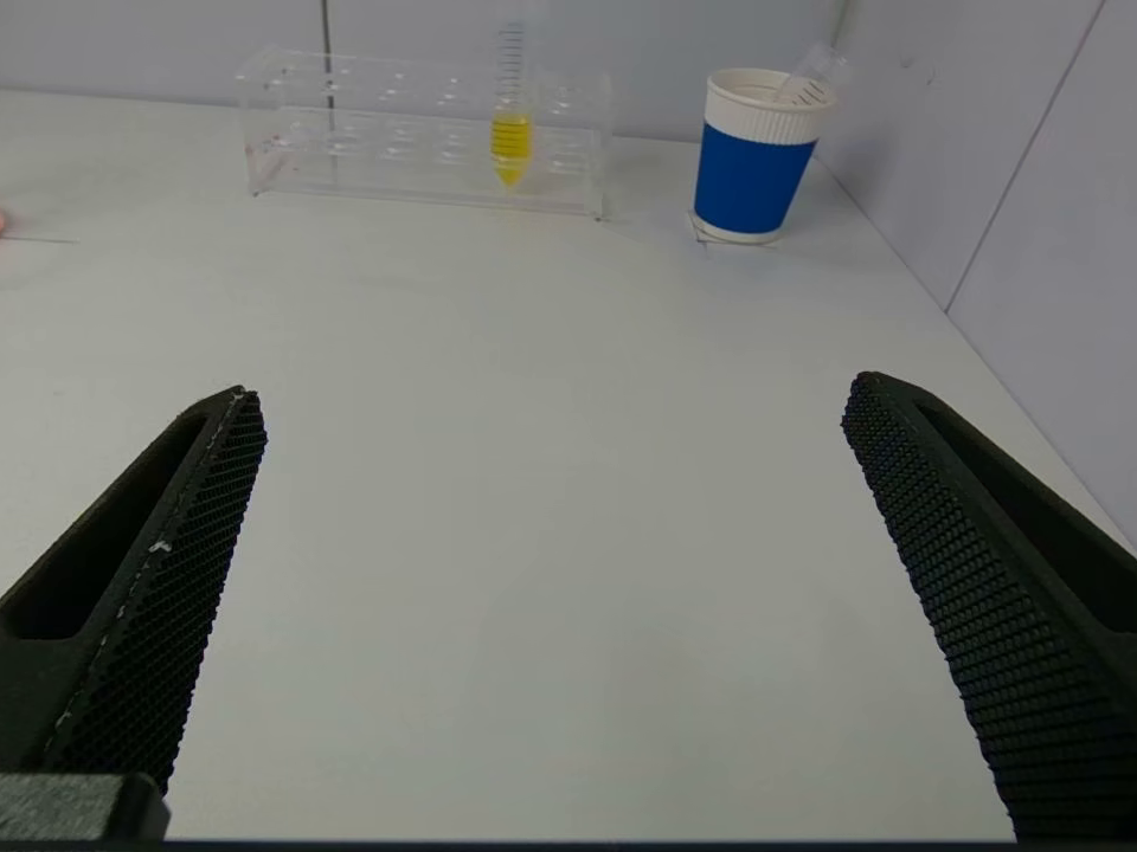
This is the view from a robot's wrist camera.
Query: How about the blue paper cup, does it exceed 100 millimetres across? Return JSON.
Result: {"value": false}
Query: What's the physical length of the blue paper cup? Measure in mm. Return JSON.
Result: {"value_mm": 111}
